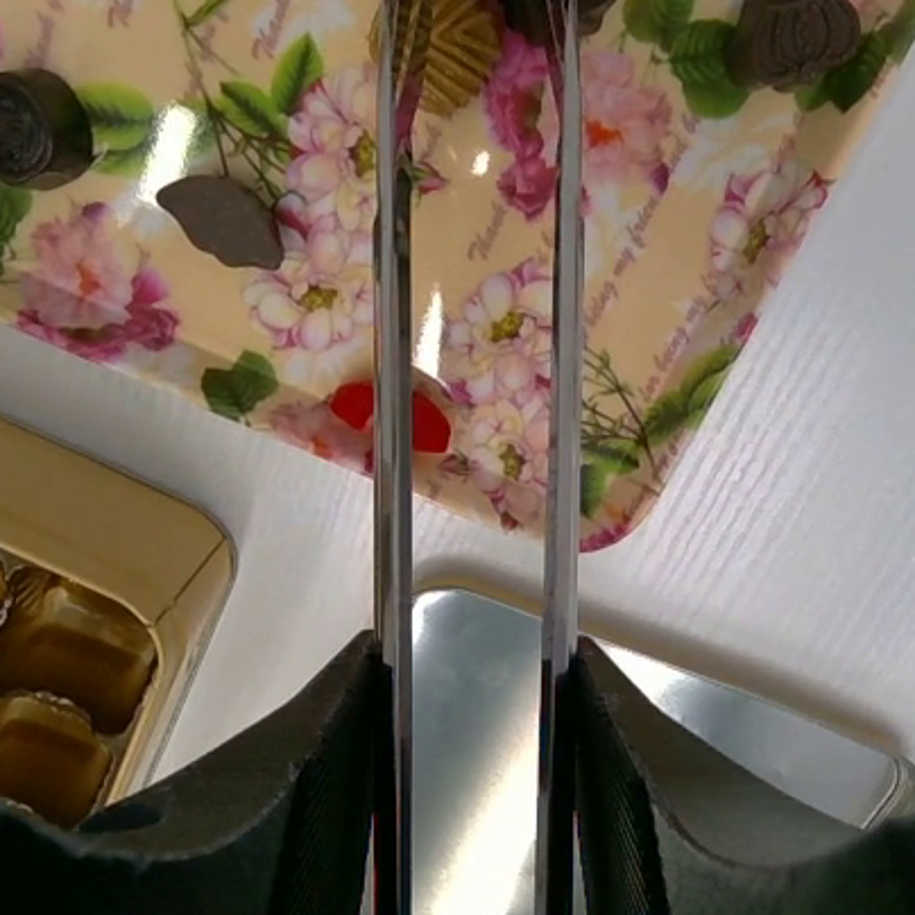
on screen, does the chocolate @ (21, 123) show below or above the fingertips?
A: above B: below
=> A
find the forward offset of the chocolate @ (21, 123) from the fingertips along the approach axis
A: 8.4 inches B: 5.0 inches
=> B
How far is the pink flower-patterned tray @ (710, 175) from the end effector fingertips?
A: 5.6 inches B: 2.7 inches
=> A
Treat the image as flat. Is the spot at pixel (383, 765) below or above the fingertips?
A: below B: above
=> A
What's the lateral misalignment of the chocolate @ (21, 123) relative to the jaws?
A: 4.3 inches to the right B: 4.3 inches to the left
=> B
